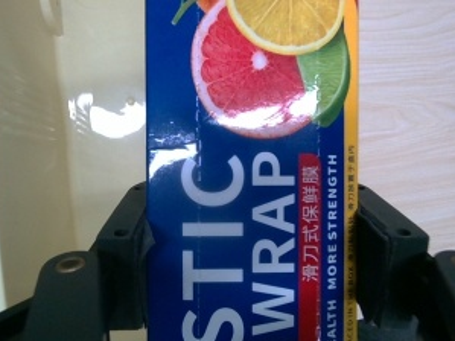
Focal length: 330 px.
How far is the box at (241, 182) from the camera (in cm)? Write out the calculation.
Physical size ≈ 5.4 cm
Edge pixels: (148, 182), (356, 182)
Size in pixels = 356 - 148 = 208 px
Depth = focal length * physical size / size in pixels = 330 * 5.4 / 208 = 8.6 cm
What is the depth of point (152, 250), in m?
0.084
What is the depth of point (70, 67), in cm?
33.6
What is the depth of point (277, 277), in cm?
8.5
